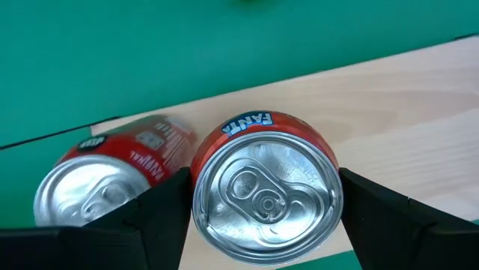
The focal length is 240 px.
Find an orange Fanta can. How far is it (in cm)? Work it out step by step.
Position in the image: (266, 190)
Edge pixels: (194, 190), (340, 185)
Apparent size = sqrt((340 - 194)^2 + (190 - 185)^2) = 146 px
True size ≈ 5.0 cm
Distance = focal length * true size / apparent size = 240 * 5.0 / 146 = 8.2 cm
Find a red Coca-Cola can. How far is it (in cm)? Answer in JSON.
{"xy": [98, 188], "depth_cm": 10.1}
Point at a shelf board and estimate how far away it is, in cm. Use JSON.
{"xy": [419, 98], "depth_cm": 24.3}
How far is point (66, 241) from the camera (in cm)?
3.8
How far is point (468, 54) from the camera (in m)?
0.238
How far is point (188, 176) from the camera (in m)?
0.097
